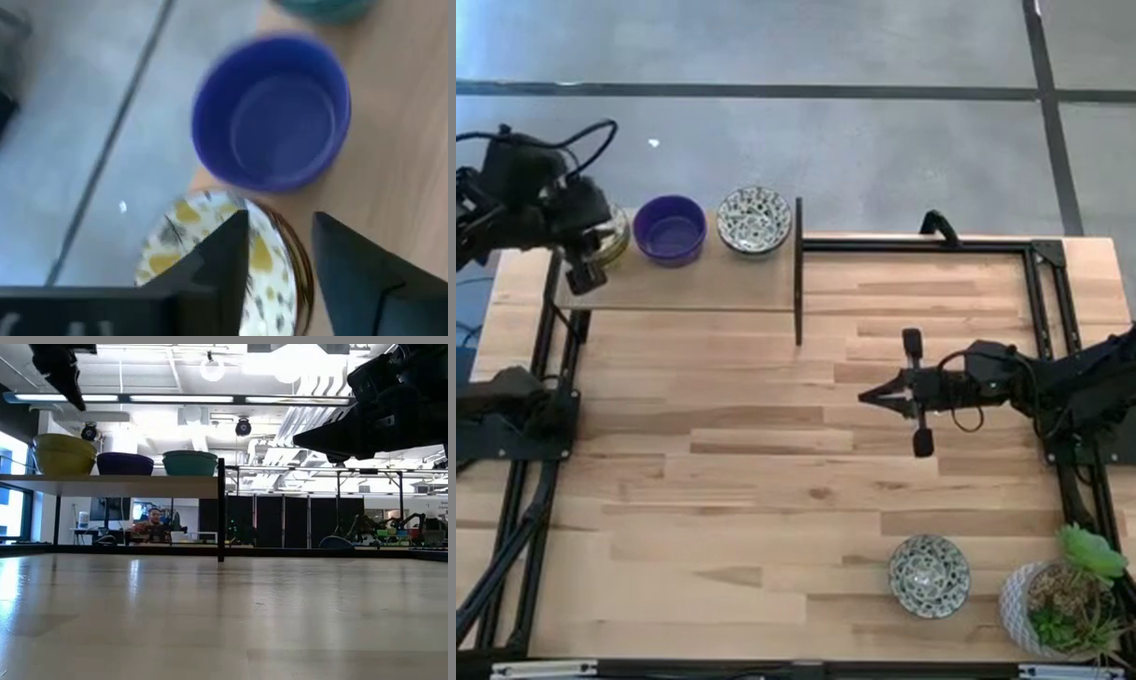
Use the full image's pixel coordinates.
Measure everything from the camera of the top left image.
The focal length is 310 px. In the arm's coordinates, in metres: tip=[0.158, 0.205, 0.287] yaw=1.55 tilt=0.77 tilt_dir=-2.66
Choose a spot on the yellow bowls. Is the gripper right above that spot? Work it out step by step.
Yellow bowls: at (261, 255)
Where the gripper would land: (352, 250)
Error right in the image: about -0.044 m
Error up in the image: about -0.006 m
Image right, in the arm's axes = (cos(yaw), sin(yaw)) = (cos(1.55), sin(1.55)) = (0.021, 1.000)
Image up, in the arm's axes = (-sin(yaw), cos(yaw)) = (-1.000, 0.021)
Move = error right * image right + error up * image up = -0.044 * (0.021, 1.000) + (-0.006) * (-1.000, 0.021) = (0.005, -0.044) m
Goal = tip + move = (0.158, 0.205) + (0.005, -0.044) = (0.163, 0.161) m
Distance to move = sqrt(0.005^2 + (-0.044)^2) = 0.044 m
Lined up (within 0.02 m)? 0.044 >= 0.02, so no
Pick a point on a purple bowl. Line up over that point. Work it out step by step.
Purple bowl: at (270, 113)
Where the gripper would land: (352, 250)
Error right in the image: about -0.054 m
Error up in the image: about 0.114 m
Image right, in the arm's axes = (cos(yaw), sin(yaw)) = (cos(1.55), sin(1.55)) = (0.021, 1.000)
Image up, in the arm's axes = (-sin(yaw), cos(yaw)) = (-1.000, 0.021)
Move = error right * image right + error up * image up = -0.054 * (0.021, 1.000) + 0.114 * (-1.000, 0.021) = (-0.115, -0.052) m
Goal = tip + move = (0.158, 0.205) + (-0.115, -0.052) = (0.043, 0.153) m
Distance to move = sqrt((-0.115)^2 + (-0.052)^2) = 0.126 m
Lined up before the move (within 0.02 m)? 0.126 >= 0.02, so no
